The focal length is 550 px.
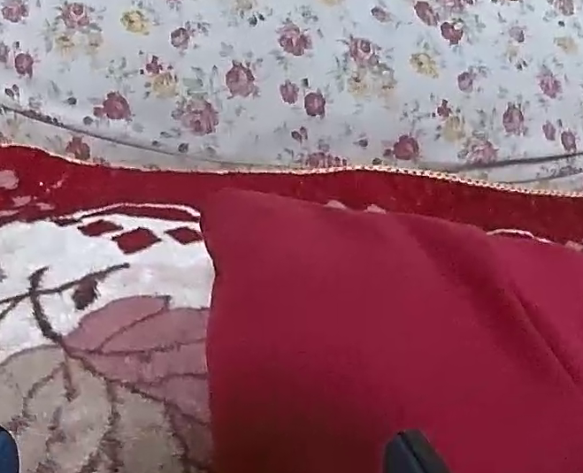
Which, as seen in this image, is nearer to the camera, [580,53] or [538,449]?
[538,449]

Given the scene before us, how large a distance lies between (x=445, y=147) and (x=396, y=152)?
47mm

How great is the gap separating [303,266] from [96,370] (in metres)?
0.109

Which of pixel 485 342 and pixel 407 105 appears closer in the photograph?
pixel 485 342

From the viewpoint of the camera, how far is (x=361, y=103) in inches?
18.56

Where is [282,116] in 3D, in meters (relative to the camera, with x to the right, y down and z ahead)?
(-0.006, -0.105, 0.466)

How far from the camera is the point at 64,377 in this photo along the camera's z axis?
8.96 inches

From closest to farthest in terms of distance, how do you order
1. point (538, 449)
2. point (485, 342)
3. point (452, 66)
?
1. point (538, 449)
2. point (485, 342)
3. point (452, 66)

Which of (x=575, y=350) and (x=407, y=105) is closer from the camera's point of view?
(x=575, y=350)

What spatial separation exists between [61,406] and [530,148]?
465 mm

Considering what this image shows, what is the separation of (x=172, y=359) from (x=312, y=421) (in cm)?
10.8

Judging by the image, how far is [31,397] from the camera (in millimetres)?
214

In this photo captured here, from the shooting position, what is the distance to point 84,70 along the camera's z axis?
439 millimetres

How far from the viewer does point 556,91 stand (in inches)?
19.30

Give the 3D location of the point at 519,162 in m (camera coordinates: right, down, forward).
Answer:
(0.223, -0.076, 0.495)

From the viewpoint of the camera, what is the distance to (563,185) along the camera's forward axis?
1.671 ft

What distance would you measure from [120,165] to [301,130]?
0.534ft

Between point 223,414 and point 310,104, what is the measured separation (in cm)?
34.5

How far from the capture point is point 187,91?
45.1 centimetres

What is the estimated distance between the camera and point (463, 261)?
221 mm

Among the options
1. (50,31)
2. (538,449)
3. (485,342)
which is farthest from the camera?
(50,31)

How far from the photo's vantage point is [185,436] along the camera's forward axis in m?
0.211

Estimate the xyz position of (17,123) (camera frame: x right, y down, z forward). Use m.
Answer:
(-0.244, -0.109, 0.443)
